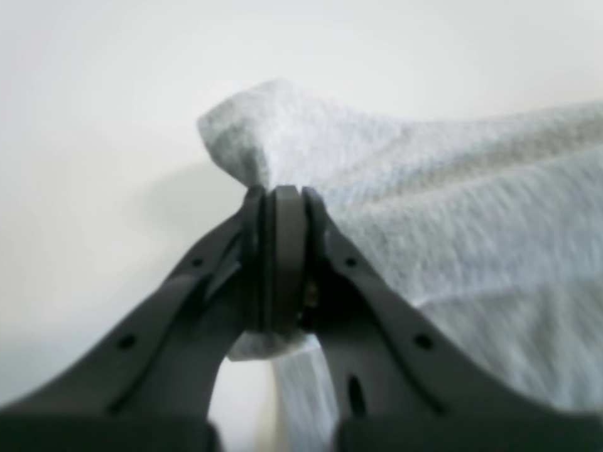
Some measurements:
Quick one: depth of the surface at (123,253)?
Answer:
Approximately 7.7 in.
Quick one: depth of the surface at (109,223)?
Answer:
Approximately 7.8 in.
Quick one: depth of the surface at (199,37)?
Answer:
Approximately 7.8 in.
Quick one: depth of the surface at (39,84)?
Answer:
Approximately 8.6 in.
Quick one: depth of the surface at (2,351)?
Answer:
Approximately 7.9 in.
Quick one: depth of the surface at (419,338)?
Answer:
Approximately 2.6 in.
